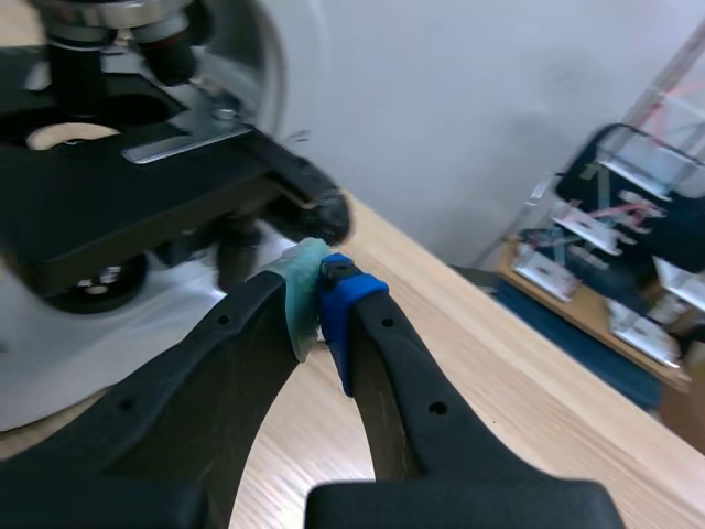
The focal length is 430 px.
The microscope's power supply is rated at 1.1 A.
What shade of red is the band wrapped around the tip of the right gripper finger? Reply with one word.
Blue
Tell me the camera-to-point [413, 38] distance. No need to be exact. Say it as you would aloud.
one hundred five centimetres
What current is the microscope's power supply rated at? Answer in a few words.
1.1 A
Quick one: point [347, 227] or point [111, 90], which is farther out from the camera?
point [347, 227]
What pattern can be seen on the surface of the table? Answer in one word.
Woodgrain
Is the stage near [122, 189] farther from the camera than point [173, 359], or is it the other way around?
the stage near [122, 189]
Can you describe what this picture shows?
A two-fingered black gripper with its tips together is in front of a microscope on a table, with a pale wall and some blurry equipment in the background.
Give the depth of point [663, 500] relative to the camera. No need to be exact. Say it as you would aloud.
forty centimetres
